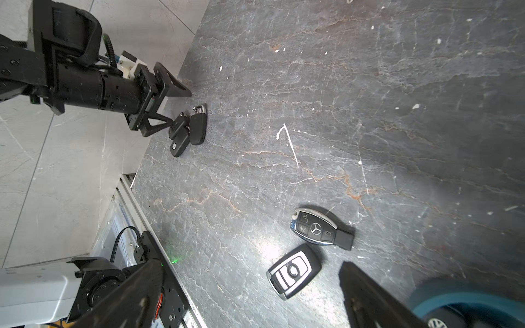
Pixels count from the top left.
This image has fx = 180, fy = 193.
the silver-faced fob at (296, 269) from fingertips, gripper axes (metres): right 0.05, then down 0.12, then forward 0.09
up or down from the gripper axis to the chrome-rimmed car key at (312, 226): down
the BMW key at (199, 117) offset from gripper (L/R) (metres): left 0.11
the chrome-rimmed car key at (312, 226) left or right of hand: right
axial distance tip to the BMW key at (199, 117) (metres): 0.31
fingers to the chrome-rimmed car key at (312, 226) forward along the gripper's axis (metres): 0.11
